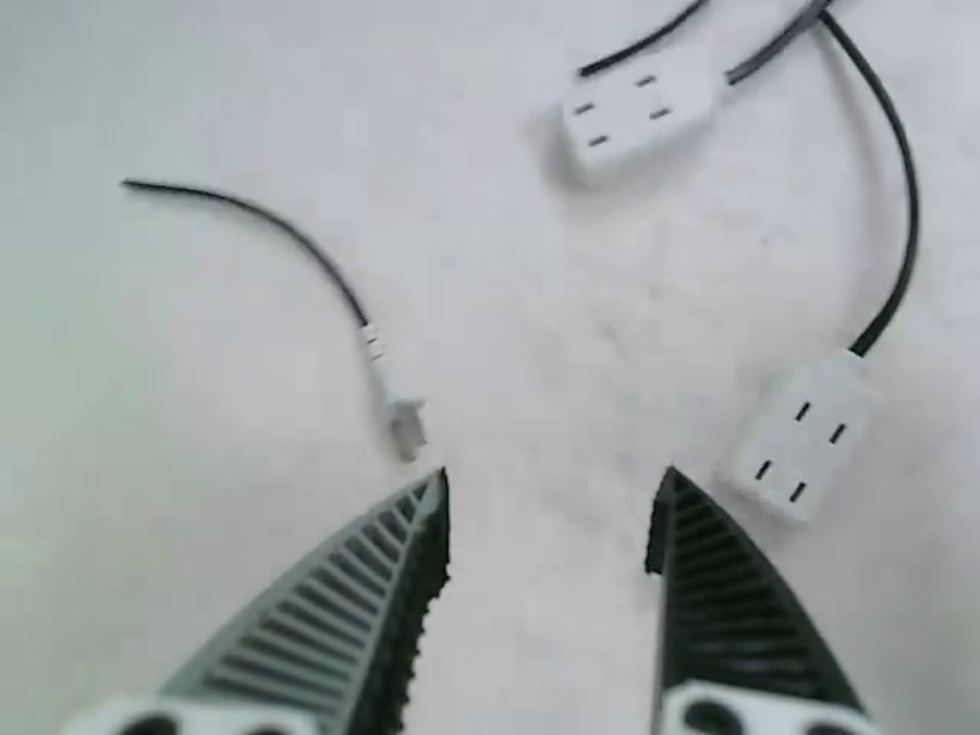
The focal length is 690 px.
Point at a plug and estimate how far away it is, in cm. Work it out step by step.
Location: (807, 429)
Endpoints: (763, 502), (852, 354)
Span in pixels = √((852 − 763)² + (502 − 354)²) = 173 px
Actual span ≈ 5.7 cm
Depth = focal length × actual span / span in pixels = 690 × 5.7 / 173 = 22.7 cm
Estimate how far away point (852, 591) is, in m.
0.23
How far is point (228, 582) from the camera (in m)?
0.27
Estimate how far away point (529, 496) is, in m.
0.25
